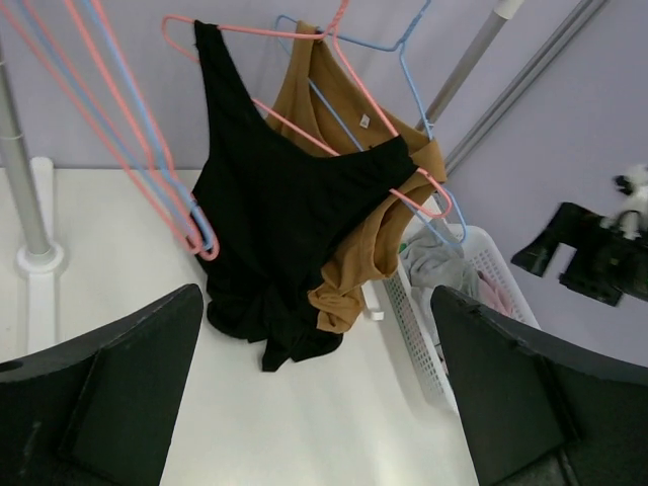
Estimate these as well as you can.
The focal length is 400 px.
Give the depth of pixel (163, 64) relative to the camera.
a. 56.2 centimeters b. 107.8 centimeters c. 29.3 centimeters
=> a. 56.2 centimeters
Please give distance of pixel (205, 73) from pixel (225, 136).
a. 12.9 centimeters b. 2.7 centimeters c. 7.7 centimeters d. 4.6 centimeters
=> c. 7.7 centimeters
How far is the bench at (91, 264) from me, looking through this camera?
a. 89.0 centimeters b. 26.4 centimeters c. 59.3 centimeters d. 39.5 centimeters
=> c. 59.3 centimeters
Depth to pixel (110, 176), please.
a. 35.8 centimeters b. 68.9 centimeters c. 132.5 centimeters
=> b. 68.9 centimeters
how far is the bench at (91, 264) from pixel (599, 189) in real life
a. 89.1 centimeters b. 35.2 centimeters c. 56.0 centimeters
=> a. 89.1 centimeters
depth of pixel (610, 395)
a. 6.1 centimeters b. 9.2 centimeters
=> a. 6.1 centimeters
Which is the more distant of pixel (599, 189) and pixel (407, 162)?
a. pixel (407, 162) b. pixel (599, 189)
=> b. pixel (599, 189)
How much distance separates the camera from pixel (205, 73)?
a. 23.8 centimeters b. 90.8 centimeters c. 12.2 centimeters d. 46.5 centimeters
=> d. 46.5 centimeters
